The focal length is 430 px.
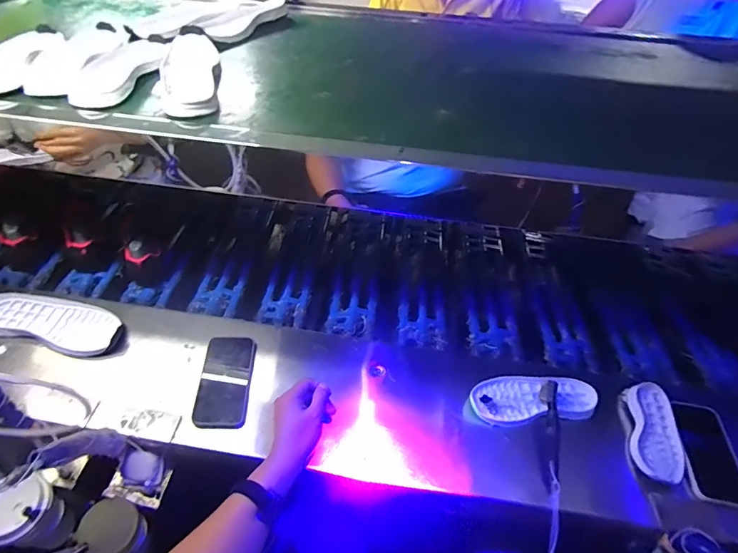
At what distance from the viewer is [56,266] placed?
37.49 inches

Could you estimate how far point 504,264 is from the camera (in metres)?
1.080

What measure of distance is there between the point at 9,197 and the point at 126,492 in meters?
0.884

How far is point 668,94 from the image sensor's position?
905 mm

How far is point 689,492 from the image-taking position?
67.2 centimetres

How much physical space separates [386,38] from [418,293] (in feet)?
1.929

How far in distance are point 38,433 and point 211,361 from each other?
0.261m

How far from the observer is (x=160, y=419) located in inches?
25.80

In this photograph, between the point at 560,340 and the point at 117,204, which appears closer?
the point at 560,340

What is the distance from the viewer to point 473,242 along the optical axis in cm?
111.2

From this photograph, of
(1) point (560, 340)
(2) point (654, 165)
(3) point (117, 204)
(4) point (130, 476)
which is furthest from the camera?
(3) point (117, 204)

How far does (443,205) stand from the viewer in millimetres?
1318

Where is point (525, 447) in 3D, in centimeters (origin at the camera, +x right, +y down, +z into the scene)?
(23.7, 26.2, 68.5)

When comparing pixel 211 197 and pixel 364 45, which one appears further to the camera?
pixel 211 197

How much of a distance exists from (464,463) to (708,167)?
2.955ft

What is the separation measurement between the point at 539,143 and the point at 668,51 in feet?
1.450

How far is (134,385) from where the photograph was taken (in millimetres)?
697

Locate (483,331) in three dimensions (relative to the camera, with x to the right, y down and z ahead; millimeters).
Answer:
(231, 113, 903)

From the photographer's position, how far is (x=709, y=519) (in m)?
0.642

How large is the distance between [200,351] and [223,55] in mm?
575

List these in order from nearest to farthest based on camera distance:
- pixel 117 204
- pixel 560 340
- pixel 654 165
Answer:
pixel 560 340 < pixel 654 165 < pixel 117 204

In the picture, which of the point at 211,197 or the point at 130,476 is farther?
the point at 211,197

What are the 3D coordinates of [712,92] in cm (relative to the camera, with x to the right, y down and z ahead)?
(67.7, -36.4, 91.5)
